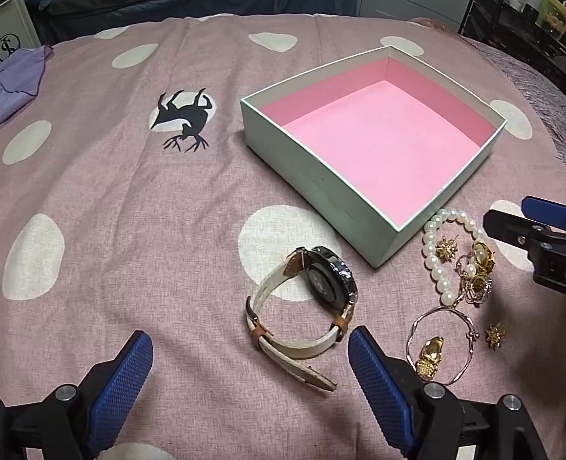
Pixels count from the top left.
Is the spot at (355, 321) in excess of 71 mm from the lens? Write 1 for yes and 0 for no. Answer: 1
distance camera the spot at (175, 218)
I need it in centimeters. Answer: From where the picture was taken, the spot at (175, 218) is about 20.0 cm away.
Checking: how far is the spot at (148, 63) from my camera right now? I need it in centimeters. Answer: The spot at (148, 63) is at a depth of 30.9 cm.
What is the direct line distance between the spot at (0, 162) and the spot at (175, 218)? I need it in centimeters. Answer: The 3D distance between the spot at (0, 162) and the spot at (175, 218) comes to 25.6 cm.
